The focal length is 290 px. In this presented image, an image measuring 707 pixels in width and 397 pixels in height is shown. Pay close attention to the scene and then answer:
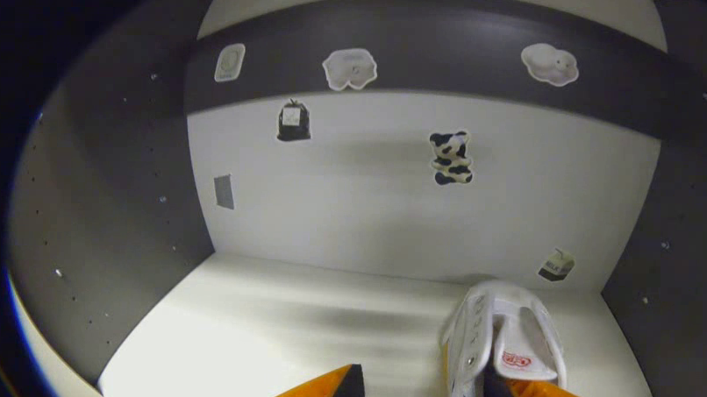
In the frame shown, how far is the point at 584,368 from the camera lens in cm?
13.0

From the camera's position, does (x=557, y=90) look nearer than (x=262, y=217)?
Yes

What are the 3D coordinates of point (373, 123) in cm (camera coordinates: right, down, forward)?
(1.4, -7.6, 24.2)

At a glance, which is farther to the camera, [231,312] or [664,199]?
[231,312]

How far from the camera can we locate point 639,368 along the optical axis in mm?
101

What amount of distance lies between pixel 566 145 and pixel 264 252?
35.1 centimetres

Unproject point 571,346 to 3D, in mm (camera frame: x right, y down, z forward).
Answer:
(186, 144, 158)

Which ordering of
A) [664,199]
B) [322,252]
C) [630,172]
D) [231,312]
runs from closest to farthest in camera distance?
[664,199]
[630,172]
[231,312]
[322,252]

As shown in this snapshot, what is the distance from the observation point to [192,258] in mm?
319

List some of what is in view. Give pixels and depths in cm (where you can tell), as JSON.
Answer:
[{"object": "shelf", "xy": [263, 335], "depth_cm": 21.8}, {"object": "white shoe", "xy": [496, 351]}]

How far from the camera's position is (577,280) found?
225 millimetres

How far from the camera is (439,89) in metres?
0.214

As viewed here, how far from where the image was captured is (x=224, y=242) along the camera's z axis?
349 mm

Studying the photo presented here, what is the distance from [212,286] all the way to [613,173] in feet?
1.464

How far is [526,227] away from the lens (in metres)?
0.229

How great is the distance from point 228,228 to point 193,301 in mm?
112

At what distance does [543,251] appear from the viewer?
9.07 inches

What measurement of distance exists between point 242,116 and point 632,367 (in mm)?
473
